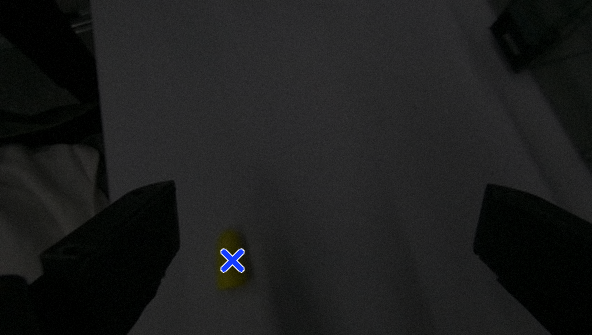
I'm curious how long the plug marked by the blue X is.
2.4 centimetres

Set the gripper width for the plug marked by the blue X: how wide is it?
1.2 centimetres

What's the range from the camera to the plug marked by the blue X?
12.7 centimetres

